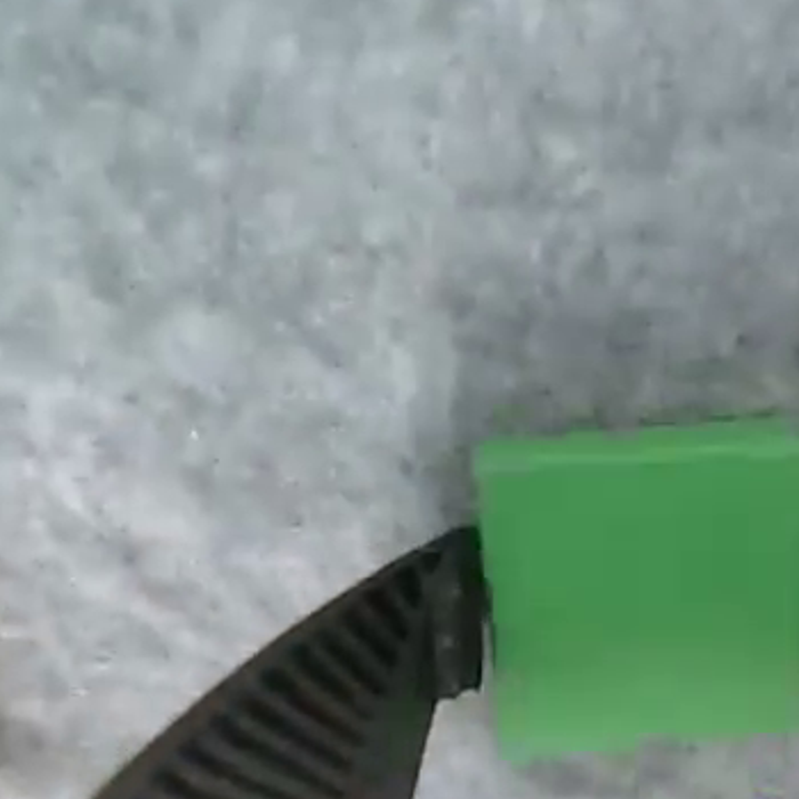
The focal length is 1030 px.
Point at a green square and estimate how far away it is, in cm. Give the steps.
Position in the image: (649, 583)
Endpoints: (643, 429), (668, 738)
Apparent size = √((668 − 643)² + (738 − 429)²) = 310 px
True size ≈ 3.7 cm
Distance from the camera = focal length × true size / apparent size = 1030 × 3.7 / 310 = 12.3 cm
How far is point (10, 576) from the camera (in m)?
0.124
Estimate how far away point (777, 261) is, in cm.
11.2
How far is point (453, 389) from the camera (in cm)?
11.7
